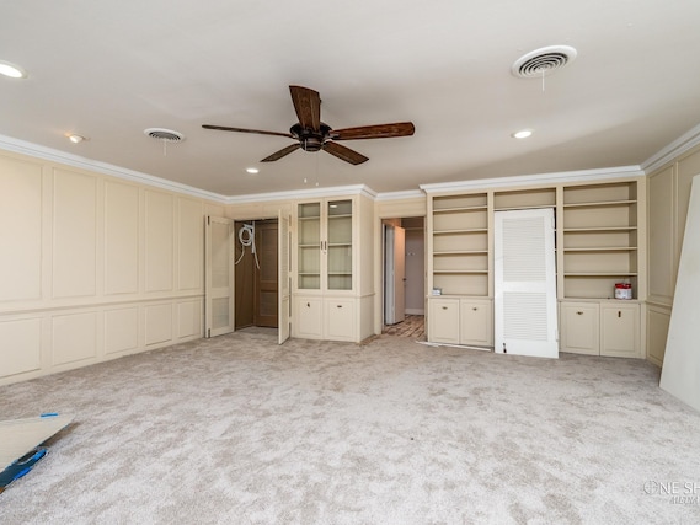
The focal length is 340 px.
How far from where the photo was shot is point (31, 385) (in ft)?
11.1

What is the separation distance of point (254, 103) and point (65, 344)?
353 cm

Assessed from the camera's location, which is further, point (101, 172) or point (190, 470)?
point (101, 172)

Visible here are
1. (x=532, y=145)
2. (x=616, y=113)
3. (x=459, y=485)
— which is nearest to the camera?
(x=459, y=485)

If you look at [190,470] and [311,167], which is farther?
[311,167]

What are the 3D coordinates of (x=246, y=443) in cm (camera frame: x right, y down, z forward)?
(-69, 121, 229)

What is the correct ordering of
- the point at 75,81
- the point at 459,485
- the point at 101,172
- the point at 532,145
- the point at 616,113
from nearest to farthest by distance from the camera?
the point at 459,485 < the point at 75,81 < the point at 616,113 < the point at 532,145 < the point at 101,172

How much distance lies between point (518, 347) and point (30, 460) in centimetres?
495

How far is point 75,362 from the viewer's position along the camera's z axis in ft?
13.0

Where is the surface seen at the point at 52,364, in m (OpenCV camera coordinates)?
(-3.27, 1.12, 3.76)

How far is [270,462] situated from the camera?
2.05 m

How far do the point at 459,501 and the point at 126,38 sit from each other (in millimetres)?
3051

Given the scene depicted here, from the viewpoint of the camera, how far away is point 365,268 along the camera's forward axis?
225 inches

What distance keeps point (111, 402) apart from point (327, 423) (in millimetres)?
1923

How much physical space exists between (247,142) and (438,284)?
3.69 m

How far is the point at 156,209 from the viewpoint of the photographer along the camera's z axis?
497cm

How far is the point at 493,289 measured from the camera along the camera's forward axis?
4.98m

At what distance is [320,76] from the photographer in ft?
7.46

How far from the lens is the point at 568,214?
16.2ft

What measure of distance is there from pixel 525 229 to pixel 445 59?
3342 mm

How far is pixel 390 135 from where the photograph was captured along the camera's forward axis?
2450 millimetres

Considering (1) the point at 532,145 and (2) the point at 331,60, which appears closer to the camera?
(2) the point at 331,60

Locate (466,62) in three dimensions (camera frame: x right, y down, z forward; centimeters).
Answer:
(73, -125, 213)
